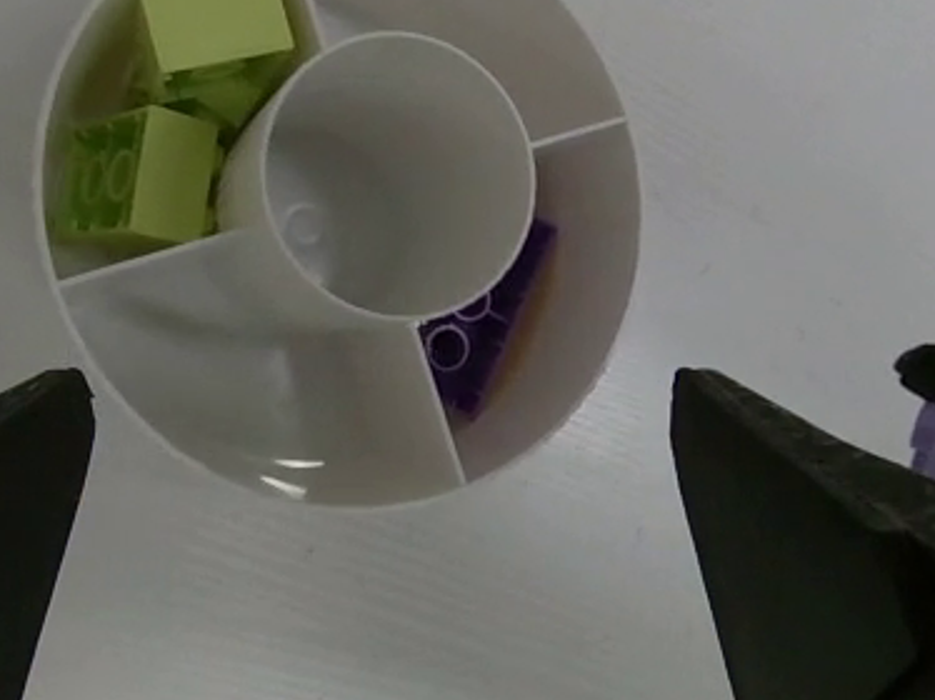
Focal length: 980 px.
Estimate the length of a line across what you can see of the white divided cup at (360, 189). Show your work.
Physical size ≈ 6.6 cm
Edges: (242, 232), (525, 130)
Size in pixels = √((525 - 242)² + (232 - 130)²) = 301 px
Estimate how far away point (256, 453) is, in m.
0.300
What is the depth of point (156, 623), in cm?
29.6
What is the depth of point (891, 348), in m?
0.401
